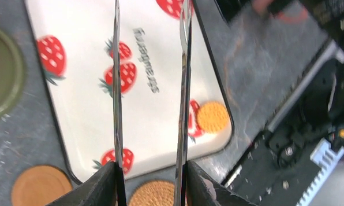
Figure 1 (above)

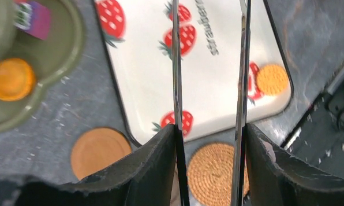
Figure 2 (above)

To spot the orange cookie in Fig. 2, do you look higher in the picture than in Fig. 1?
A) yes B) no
A

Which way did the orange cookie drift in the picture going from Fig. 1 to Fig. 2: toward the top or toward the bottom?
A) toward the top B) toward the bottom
A

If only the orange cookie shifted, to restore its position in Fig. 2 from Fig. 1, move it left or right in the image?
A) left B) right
B

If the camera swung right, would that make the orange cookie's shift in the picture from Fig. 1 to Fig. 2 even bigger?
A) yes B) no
B

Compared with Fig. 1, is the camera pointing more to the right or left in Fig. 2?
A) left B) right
A

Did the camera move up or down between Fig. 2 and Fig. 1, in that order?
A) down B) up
B

